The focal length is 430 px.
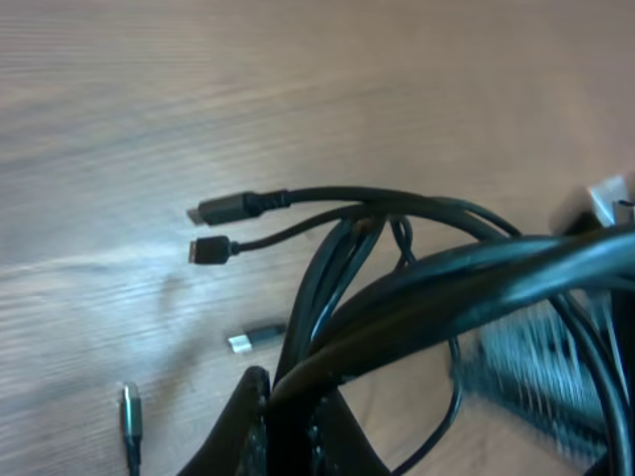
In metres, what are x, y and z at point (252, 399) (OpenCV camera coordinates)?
(-0.012, 0.028, 0.074)

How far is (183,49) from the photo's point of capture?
0.33 m

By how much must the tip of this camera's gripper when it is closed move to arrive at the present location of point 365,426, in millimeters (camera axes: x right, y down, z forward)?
(40, 102, 215)

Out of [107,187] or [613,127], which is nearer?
[107,187]

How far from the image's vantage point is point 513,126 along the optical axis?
1.568 feet

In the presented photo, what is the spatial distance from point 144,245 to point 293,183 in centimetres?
12.2

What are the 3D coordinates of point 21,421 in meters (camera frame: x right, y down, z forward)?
(-0.161, 0.100, 0.224)

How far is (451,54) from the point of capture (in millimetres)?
469

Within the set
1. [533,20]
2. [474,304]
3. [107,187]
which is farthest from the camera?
[533,20]

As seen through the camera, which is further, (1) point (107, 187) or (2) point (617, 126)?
(2) point (617, 126)

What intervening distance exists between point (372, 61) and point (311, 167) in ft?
0.46

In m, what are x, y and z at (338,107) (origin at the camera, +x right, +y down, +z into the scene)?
(0.017, -0.115, 0.380)

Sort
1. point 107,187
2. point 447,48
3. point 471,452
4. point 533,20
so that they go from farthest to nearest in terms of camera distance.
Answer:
point 533,20 > point 447,48 > point 471,452 > point 107,187

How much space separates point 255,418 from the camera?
0.226ft

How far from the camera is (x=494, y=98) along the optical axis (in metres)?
0.48

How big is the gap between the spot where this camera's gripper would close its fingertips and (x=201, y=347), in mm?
197

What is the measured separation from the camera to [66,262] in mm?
255

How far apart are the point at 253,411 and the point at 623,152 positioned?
0.64 metres

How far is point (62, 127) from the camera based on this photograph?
276mm

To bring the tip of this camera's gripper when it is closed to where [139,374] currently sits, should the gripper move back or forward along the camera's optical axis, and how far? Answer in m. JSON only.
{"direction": "forward", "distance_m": 0.161}

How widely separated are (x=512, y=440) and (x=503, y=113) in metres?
0.33

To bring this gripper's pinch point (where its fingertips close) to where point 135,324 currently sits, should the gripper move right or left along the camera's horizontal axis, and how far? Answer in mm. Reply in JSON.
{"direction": "left", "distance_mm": 108}

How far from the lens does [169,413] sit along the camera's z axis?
0.26 metres

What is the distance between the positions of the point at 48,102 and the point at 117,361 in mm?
177

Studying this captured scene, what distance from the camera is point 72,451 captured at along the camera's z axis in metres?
0.23

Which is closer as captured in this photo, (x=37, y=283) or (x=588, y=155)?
(x=37, y=283)

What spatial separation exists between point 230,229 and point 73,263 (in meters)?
0.10
